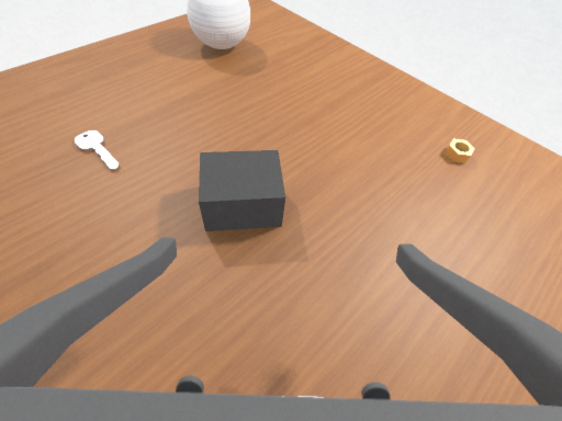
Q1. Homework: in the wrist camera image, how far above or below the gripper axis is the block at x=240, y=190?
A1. 0.6 inches up

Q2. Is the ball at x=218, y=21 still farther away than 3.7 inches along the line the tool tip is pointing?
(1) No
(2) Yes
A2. 2

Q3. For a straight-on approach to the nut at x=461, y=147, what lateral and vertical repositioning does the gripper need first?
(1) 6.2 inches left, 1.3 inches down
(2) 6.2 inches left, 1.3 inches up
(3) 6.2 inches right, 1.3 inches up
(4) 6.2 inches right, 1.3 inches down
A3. 3

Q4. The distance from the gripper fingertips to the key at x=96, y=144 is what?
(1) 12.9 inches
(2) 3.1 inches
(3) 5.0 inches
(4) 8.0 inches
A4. 4

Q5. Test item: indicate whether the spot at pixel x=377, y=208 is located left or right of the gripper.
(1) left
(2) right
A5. 2

